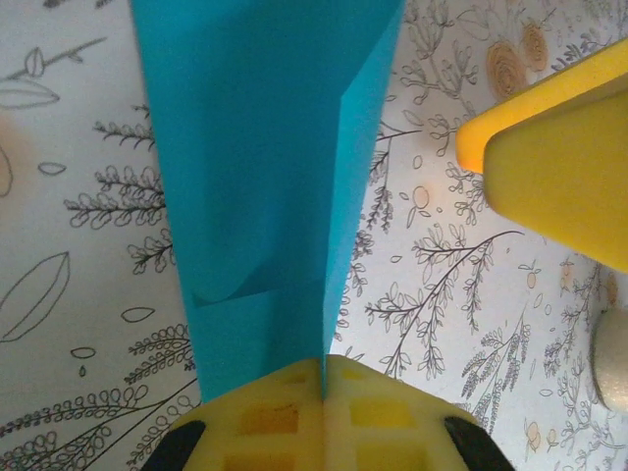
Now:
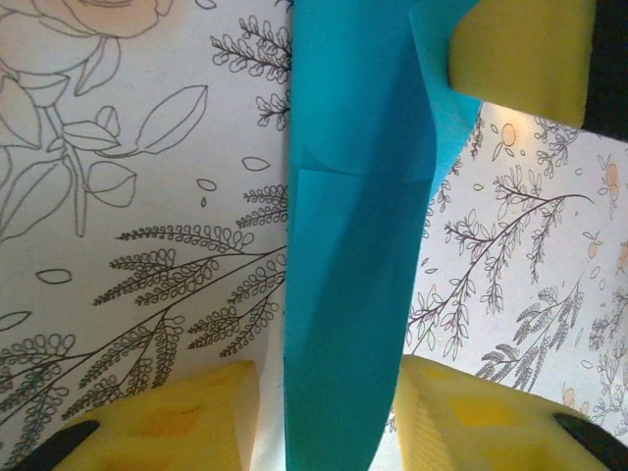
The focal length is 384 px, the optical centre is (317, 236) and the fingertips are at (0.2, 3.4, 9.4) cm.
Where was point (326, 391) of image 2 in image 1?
out of view
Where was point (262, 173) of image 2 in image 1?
[147, 320]
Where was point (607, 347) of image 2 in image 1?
[565, 368]
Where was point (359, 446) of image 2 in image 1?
out of view
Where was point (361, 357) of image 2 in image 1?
out of view
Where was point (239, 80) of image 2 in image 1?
[105, 235]
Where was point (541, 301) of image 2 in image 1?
[485, 348]
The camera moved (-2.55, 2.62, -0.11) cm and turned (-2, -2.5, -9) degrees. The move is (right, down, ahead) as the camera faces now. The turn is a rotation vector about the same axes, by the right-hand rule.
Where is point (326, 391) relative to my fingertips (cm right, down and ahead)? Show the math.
Same point in image 1: out of view, so can't triangulate
Estimated depth ≈ 9.8 cm
Right of the camera = (x - centre x) · depth / focal length = (326 - 317) · 9.8 / 384 = 0.2 cm
Down from the camera = (y - centre y) · depth / focal length = (391 - 236) · 9.8 / 384 = 4.0 cm
Offset = (right, down, depth) - fingertips = (0.2, 4.0, 9.8) - (0.2, 3.4, 9.4) = (0.0, 0.6, 0.4) cm
Between the fingers? yes
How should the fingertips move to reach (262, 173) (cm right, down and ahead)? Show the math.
Same point in image 1: (147, 320)
Lens distortion: small
With the camera's turn undone = (147, 320) rotated by (2, 2.5, 9) degrees = (158, 279)
Parallax in y = 279 - 173 = 106 px
Pixels from centre = 279 - 236 = 43 px
Depth = (focal length · move down - pixels from centre · move ahead) / parallax = (384 · 2.62 - 43 · (-0.11)) / 106 = (1006.08 - (-4.73)) / 106 = 1010.81 / 106 = 9.5 cm
Right of the camera = (x - centre x) · depth / focal length = (262 - 317) · 9.5 / 384 = -1.4 cm
Down from the camera = (y - centre y) · depth / focal length = (173 - 236) · 9.5 / 384 = -1.6 cm
Offset = (right, down, depth) - fingertips = (-1.4, -1.6, 9.5) - (0.2, 3.4, 9.4) = (-1.6, -5.0, 0.1) cm
Between the fingers? no
